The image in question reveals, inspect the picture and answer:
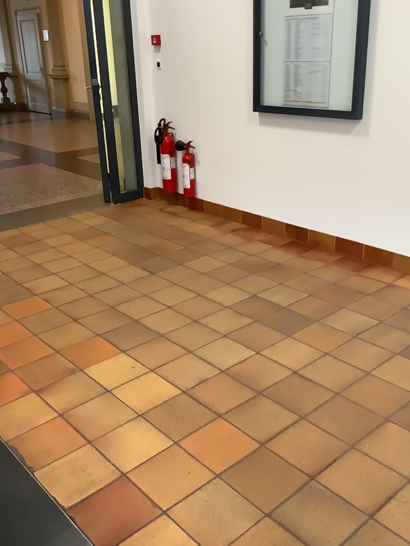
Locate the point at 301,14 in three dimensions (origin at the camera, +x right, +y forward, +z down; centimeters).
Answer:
(67, 384, -180)

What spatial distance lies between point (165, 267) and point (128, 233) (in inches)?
32.1

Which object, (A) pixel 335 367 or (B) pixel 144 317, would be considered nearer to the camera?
(A) pixel 335 367

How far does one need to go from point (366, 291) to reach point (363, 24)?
170 centimetres

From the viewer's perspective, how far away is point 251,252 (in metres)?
4.23

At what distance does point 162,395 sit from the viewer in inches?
101

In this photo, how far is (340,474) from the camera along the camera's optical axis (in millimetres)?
2075

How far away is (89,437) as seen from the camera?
2300mm

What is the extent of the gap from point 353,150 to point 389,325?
1.37 m

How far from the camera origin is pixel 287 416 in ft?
7.88

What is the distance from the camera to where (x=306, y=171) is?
13.9 feet

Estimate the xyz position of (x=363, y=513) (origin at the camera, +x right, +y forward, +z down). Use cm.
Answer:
(54, 190, 82)

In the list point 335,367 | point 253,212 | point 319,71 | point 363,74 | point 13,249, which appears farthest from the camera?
point 253,212

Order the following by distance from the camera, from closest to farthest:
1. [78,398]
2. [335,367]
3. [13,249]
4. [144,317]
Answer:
[78,398], [335,367], [144,317], [13,249]

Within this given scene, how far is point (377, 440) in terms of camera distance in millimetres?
2241

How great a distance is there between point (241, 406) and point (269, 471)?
1.38 ft

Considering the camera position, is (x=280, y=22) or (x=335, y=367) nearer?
(x=335, y=367)

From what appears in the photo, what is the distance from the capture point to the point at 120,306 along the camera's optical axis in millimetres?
3403

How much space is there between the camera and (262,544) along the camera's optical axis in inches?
70.7

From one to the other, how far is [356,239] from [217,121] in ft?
5.30

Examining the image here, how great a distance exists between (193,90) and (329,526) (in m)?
3.95

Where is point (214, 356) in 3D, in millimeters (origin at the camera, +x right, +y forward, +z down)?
(50, 2860, 429)
